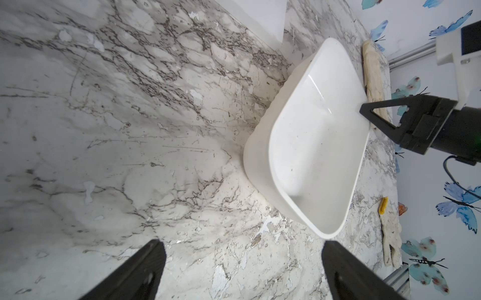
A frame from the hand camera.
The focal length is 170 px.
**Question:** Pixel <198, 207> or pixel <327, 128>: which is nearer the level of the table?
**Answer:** pixel <198, 207>

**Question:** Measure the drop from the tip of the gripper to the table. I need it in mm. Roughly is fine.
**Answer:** about 93 mm

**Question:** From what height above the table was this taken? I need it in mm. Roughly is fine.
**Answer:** about 174 mm

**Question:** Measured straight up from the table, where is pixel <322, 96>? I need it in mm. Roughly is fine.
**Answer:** about 29 mm

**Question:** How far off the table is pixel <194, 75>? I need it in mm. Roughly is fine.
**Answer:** about 0 mm

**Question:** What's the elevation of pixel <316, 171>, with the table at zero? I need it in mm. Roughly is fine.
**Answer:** about 24 mm

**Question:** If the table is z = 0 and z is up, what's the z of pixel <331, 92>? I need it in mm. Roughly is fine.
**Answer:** about 42 mm

